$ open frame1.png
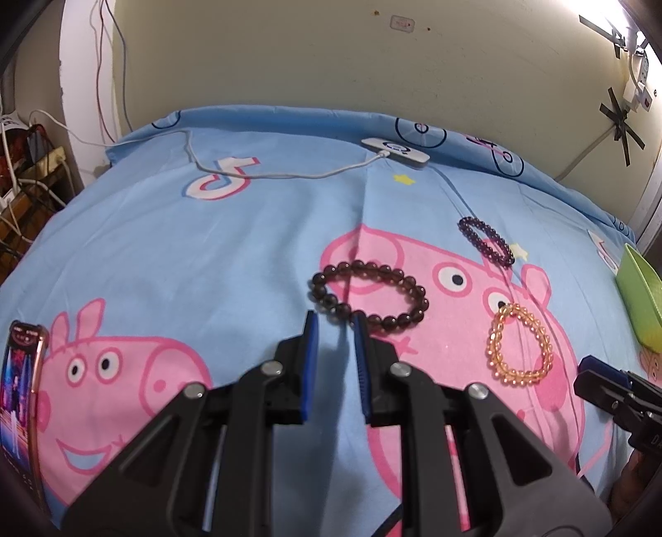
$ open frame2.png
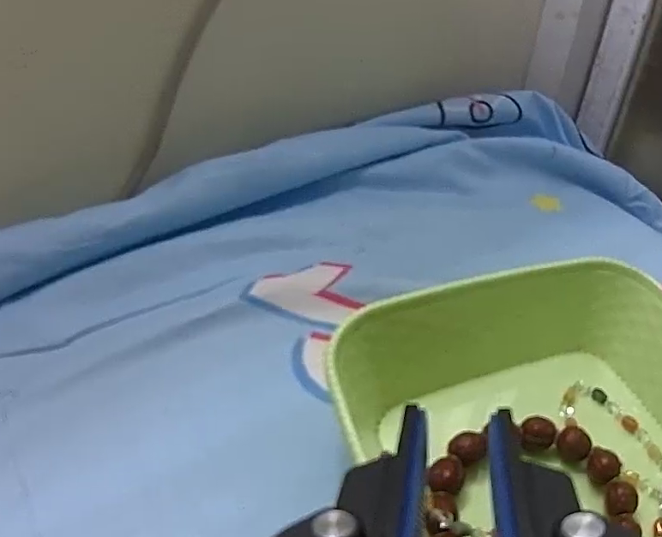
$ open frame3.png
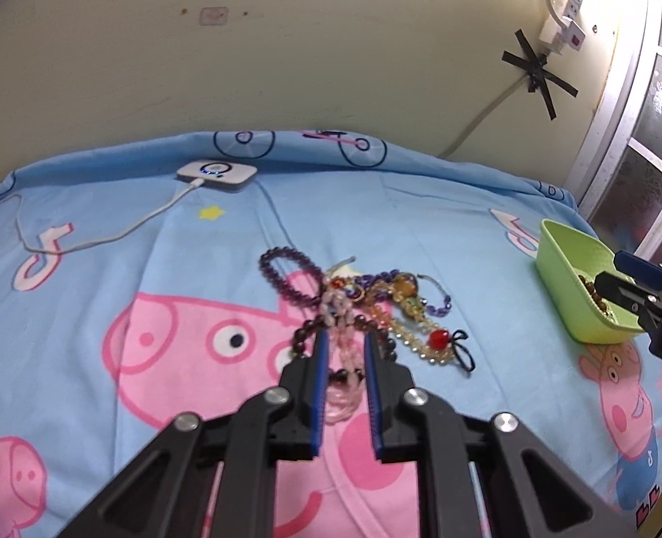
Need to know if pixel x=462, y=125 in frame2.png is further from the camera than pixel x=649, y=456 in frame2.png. yes
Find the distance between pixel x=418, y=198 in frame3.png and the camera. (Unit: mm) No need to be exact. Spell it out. three hundred seventy millimetres
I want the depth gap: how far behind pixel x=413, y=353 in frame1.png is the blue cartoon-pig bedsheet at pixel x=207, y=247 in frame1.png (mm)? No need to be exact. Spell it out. forty millimetres
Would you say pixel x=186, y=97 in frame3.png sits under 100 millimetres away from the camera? no
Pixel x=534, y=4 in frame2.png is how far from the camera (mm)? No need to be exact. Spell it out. four hundred forty millimetres
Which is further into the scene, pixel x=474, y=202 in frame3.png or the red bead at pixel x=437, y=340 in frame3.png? pixel x=474, y=202 in frame3.png
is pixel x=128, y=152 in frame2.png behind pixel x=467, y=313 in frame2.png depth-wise yes
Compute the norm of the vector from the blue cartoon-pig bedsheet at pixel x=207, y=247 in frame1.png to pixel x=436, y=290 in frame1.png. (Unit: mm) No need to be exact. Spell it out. one hundred sixty-eight millimetres
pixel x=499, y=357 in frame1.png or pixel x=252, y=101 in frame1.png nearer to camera pixel x=499, y=357 in frame1.png
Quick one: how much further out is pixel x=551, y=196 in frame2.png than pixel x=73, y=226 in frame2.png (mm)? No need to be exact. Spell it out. one hundred one millimetres
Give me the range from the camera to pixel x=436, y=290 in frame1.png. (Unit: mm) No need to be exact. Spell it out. one hundred sixty-eight millimetres
